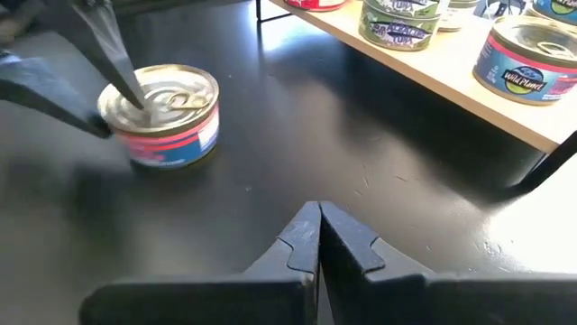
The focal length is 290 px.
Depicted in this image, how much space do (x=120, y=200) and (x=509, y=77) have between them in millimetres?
326

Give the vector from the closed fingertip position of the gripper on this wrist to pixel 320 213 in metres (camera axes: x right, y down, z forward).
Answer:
(-0.002, -0.003, -0.017)

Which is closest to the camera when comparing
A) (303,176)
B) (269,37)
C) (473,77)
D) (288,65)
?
(303,176)

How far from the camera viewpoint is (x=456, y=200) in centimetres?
22.9

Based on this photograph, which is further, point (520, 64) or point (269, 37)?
point (269, 37)

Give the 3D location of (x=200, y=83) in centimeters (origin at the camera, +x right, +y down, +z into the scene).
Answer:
(-7.3, -6.3, 23.1)

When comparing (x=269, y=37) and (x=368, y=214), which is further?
(x=269, y=37)

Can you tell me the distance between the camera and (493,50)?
0.833 ft

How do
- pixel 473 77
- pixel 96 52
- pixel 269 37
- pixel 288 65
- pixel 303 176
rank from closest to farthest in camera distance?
pixel 96 52, pixel 303 176, pixel 473 77, pixel 288 65, pixel 269 37

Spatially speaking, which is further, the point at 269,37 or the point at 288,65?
the point at 269,37

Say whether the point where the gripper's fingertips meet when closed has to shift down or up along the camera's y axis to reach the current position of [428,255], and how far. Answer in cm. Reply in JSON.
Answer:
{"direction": "down", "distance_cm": 4.3}

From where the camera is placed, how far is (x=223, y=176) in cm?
22.8

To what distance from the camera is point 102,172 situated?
0.223 m

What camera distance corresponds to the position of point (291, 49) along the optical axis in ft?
1.258

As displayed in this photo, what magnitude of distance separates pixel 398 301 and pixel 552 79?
11.03 inches

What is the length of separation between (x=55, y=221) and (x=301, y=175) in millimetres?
173

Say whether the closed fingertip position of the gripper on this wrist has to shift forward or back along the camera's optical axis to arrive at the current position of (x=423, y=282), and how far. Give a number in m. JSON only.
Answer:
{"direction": "back", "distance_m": 0.072}

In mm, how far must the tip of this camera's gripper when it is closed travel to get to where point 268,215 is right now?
104

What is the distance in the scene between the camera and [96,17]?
0.590 ft

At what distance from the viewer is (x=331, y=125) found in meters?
0.281

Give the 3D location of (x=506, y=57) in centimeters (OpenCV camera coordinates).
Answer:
(18.0, -8.9, 24.4)

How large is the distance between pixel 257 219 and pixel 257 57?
0.766 feet

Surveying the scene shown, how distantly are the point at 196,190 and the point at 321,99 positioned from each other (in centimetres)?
16.2

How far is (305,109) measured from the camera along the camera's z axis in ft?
0.965

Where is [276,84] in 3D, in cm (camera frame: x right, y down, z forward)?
(-1.9, -8.7, 32.3)

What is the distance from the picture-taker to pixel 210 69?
335 millimetres

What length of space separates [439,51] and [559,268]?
0.740 feet
